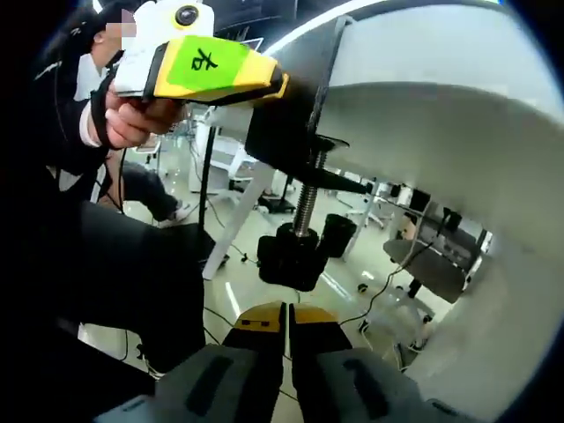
is the point at (365, 298) closer than 200 cm to the camera
Answer yes or no.

yes

The point at (237, 166) — depth?

134.5 cm, roughly.

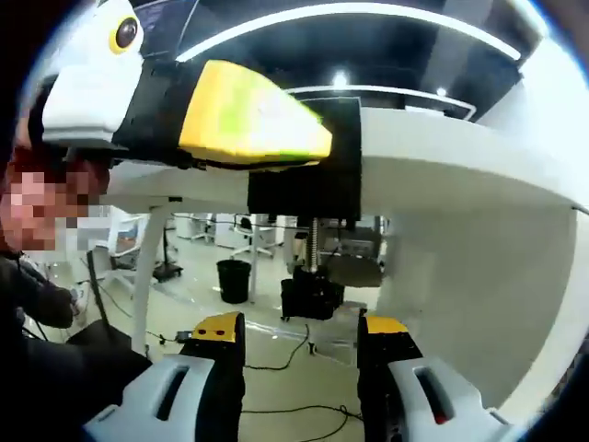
is the point at (174, 207) closer than 35 cm to the camera
Answer yes or no.

no

The point at (337, 150) — depth?

7.0 cm, roughly.

